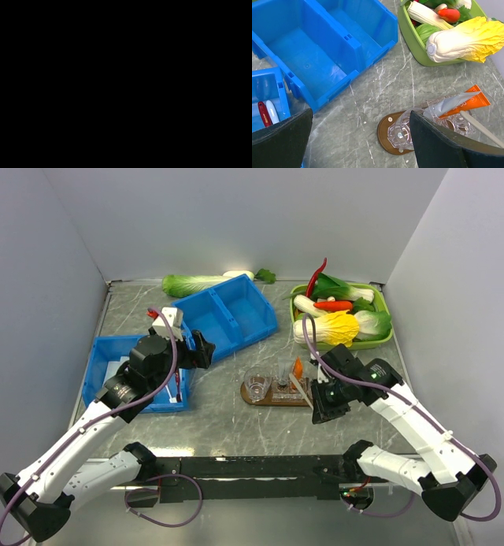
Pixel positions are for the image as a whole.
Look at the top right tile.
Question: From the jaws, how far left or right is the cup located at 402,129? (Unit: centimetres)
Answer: 8.0 to the right

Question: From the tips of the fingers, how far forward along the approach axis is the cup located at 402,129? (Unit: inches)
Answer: 3.6

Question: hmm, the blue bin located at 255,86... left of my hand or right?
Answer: left

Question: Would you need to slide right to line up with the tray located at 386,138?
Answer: Yep

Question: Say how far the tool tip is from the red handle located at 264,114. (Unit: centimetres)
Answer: 29.5

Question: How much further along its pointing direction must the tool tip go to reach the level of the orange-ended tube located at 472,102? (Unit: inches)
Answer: 5.1

